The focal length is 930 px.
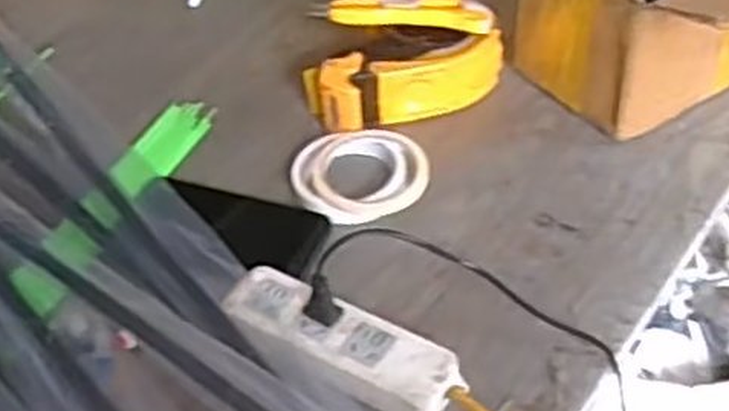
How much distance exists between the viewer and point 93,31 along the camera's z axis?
94.3 centimetres

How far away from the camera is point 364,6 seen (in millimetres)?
813

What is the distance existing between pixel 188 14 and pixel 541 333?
0.522 m

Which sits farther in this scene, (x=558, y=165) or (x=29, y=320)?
(x=558, y=165)

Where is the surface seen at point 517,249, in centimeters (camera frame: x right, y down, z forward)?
(11.6, 3.4, 70.7)

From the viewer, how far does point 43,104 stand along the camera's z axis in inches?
33.42

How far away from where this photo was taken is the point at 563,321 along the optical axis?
25.61 inches

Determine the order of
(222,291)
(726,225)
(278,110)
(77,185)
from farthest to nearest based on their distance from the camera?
(726,225) > (278,110) > (77,185) > (222,291)

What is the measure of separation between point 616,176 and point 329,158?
233mm

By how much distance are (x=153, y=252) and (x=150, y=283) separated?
2.8 centimetres

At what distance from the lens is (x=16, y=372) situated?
1.990ft

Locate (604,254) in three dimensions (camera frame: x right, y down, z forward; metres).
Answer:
(0.179, 0.037, 0.696)

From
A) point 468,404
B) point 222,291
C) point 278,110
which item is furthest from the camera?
point 278,110

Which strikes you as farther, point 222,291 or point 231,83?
point 231,83

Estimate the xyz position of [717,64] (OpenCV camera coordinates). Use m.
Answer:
(0.289, -0.114, 0.770)

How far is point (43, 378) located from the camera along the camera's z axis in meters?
0.602

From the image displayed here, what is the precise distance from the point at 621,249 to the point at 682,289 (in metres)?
0.521

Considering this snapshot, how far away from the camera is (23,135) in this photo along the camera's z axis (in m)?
0.821

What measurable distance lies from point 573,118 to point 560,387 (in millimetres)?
280

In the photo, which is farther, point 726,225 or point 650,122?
point 726,225

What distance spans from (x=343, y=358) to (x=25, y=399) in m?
0.206

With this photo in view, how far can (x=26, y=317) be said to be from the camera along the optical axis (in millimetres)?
649

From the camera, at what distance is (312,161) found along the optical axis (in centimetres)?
76.4
